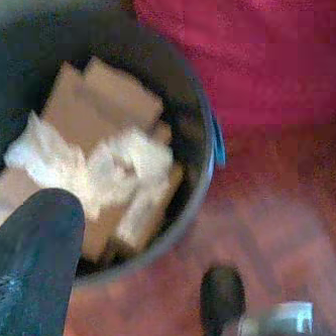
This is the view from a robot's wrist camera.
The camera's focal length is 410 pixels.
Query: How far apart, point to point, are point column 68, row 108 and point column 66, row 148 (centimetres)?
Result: 5.1cm
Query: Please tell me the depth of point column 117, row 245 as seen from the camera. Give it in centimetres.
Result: 48.7cm
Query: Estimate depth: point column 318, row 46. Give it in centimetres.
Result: 49.5cm
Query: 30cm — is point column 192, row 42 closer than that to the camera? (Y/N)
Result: N
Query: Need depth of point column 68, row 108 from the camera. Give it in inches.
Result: 21.0in
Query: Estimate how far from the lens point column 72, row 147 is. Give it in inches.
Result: 21.2in
